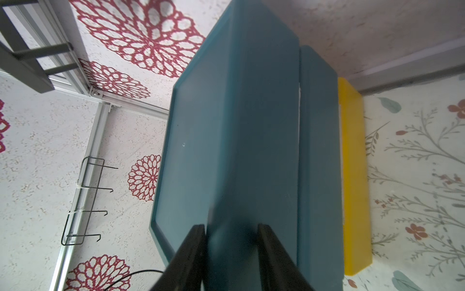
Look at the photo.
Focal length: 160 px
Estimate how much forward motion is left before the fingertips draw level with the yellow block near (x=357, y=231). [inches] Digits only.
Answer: 2
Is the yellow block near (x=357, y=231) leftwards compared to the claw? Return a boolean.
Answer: false
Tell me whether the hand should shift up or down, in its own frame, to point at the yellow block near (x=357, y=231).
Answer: down
